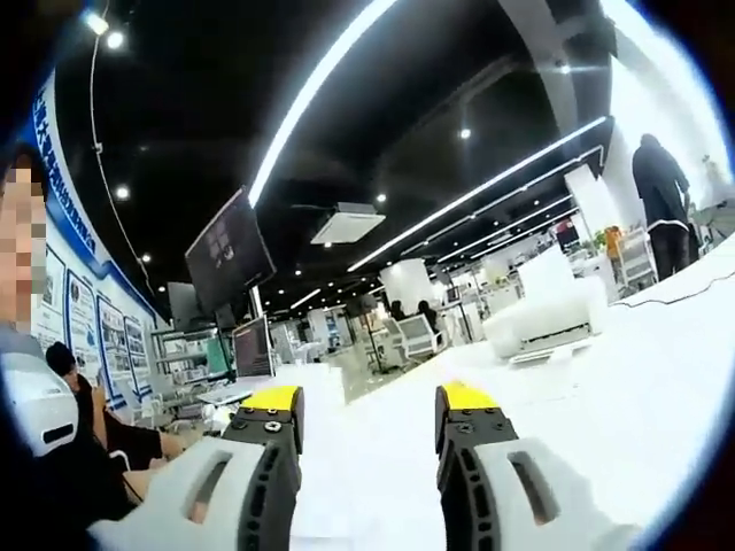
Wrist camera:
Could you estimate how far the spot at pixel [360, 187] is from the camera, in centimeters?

329.9 cm

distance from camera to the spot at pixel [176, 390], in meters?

2.961 m

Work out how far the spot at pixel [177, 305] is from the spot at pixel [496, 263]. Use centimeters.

582.9 cm

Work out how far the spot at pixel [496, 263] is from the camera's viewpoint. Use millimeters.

5135 mm

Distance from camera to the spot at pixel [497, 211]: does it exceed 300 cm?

yes

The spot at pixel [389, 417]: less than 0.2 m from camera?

no

